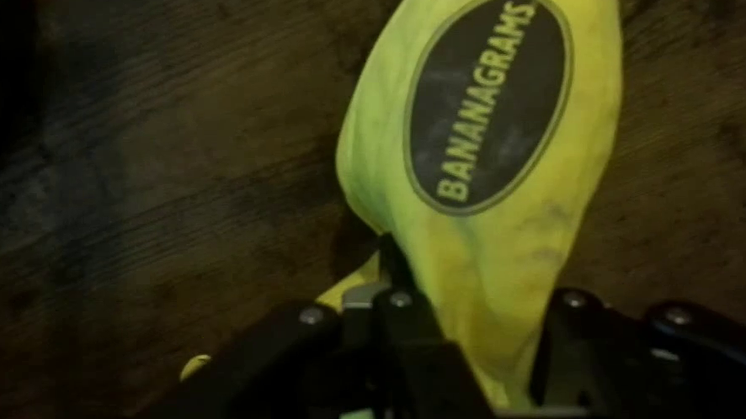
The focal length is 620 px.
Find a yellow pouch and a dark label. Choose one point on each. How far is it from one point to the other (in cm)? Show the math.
Yellow pouch: at (478, 128), depth ≈ 13.3 cm
Dark label: at (493, 71), depth ≈ 13.3 cm
Gap across the image ≈ 1.3 cm
Depth gap = 13.3 − 13.3 = 0.0 cm
Distance = √(gap across the image² + depth gap²) = √(1.3² + 0.0²) = 1.3 cm
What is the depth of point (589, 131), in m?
0.129
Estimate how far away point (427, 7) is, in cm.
14.5
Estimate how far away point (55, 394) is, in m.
0.261
